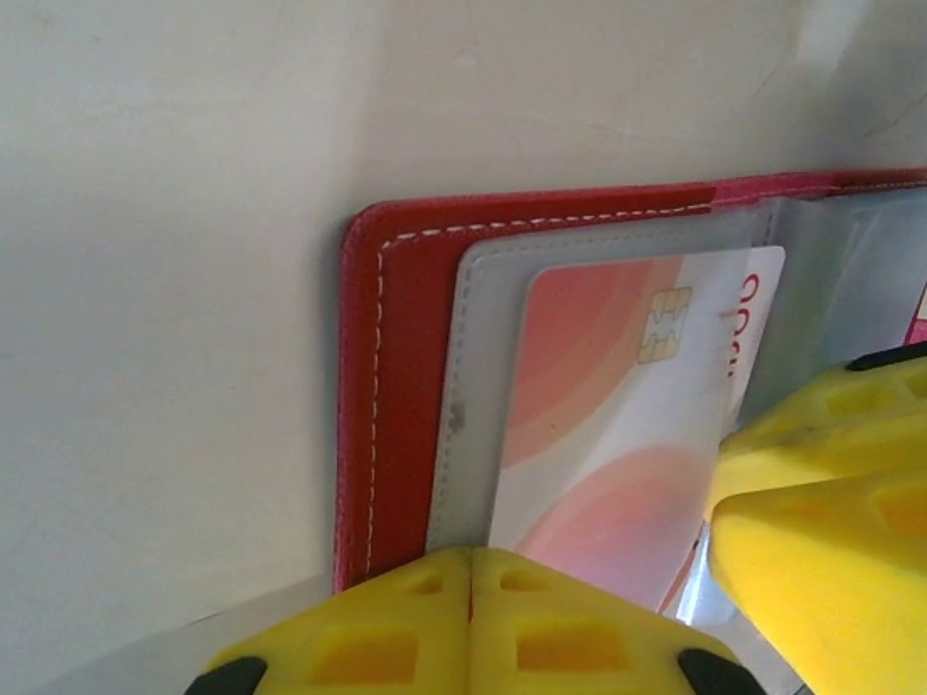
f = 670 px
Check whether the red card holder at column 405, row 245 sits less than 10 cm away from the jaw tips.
Yep.
